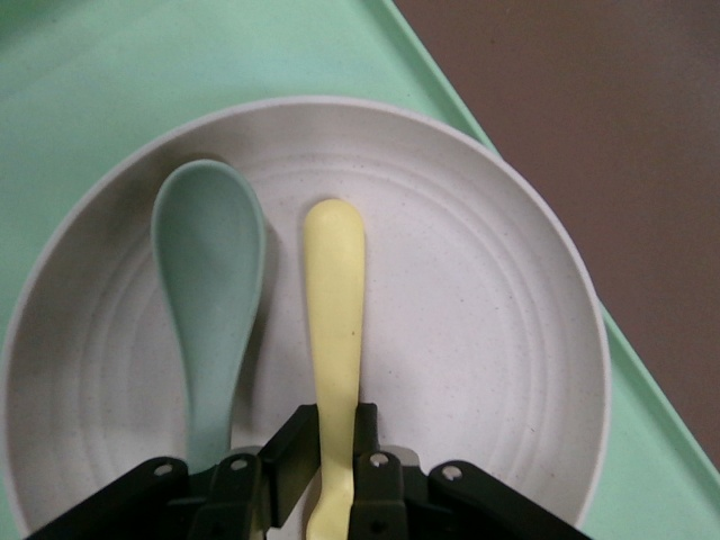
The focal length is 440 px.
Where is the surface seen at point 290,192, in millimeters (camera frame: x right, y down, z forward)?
(-26, -28, 155)

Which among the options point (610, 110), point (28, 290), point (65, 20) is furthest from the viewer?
point (610, 110)

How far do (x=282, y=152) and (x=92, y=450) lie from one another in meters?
0.120

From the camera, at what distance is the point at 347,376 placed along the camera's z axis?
0.150 meters

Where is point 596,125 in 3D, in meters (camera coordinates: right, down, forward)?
(0.101, -0.063, 0.186)

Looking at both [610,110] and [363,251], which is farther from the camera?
[610,110]

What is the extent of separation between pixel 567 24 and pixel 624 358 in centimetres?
14.4

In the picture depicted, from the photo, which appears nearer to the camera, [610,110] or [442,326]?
[442,326]

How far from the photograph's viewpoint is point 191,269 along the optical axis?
144 mm

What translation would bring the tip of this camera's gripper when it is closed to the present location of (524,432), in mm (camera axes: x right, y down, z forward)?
(74, 4, 6)

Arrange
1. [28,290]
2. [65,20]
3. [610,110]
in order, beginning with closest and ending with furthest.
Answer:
[28,290] < [65,20] < [610,110]

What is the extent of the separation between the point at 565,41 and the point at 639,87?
0.129 ft

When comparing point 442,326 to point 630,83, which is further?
point 630,83

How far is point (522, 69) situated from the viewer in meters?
0.182

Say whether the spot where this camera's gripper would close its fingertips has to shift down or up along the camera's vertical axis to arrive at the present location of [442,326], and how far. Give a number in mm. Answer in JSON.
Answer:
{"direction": "up", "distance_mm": 39}

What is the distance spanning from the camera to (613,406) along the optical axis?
181mm

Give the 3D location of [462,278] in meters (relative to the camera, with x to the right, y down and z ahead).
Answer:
(0.038, 0.003, 0.167)

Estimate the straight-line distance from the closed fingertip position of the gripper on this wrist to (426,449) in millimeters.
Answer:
36

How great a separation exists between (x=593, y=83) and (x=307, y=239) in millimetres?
142

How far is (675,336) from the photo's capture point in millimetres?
189

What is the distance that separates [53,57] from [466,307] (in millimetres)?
176

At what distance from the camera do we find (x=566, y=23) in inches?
7.28

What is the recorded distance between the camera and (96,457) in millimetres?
147

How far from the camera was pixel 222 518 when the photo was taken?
9.0 centimetres

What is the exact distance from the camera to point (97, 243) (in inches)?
5.50

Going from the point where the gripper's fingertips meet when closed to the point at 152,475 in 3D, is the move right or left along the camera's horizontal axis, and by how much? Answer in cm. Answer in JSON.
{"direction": "left", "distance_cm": 4.3}

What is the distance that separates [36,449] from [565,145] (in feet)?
0.743
